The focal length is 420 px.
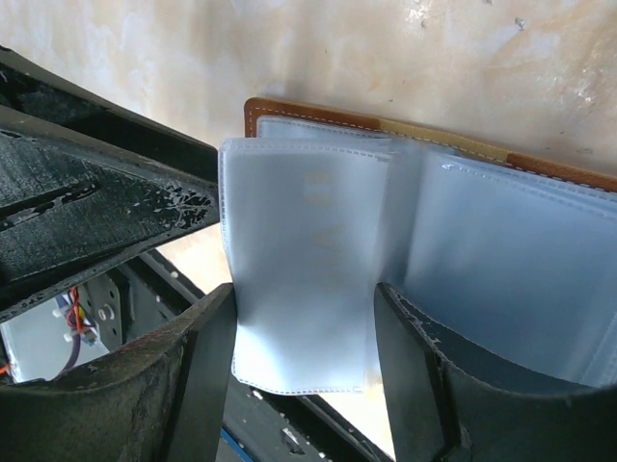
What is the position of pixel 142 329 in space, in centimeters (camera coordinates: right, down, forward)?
(-12.7, 7.6, 31.9)

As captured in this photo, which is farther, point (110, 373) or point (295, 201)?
point (295, 201)

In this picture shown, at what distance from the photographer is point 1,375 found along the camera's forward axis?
79.4 centimetres

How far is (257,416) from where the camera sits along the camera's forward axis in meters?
0.248

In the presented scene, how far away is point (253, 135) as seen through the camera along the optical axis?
0.175 metres

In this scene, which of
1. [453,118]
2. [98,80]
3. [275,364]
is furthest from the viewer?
[98,80]

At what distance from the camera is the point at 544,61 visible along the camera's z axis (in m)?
0.101

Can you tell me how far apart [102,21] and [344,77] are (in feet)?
0.523

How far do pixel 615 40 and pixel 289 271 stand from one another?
0.104m

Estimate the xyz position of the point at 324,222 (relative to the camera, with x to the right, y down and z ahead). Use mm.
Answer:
(5, -3, 133)

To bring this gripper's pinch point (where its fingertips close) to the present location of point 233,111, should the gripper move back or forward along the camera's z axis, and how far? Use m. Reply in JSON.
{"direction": "forward", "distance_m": 0.029}

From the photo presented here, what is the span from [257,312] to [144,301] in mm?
190

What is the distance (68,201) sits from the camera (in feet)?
0.384

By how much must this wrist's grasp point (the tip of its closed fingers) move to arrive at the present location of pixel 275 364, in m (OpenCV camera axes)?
(-0.011, 0.026, 0.000)

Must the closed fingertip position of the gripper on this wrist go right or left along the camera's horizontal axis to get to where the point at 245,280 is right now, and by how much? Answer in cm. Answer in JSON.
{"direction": "left", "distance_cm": 2.0}

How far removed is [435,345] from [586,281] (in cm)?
4.7

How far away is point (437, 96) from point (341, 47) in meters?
0.037

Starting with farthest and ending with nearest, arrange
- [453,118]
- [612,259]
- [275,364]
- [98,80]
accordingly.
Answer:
1. [98,80]
2. [275,364]
3. [453,118]
4. [612,259]

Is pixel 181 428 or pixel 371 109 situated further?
pixel 371 109

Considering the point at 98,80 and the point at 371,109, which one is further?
the point at 98,80

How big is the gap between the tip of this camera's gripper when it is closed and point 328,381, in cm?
3.5

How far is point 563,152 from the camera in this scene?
10.4cm

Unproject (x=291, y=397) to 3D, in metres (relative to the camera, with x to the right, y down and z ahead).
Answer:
(-0.009, 0.093, 0.231)

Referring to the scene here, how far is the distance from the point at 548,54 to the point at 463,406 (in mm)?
86

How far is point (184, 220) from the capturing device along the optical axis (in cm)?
12.9

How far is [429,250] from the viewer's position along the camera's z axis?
0.427ft

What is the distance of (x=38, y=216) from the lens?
0.381 feet
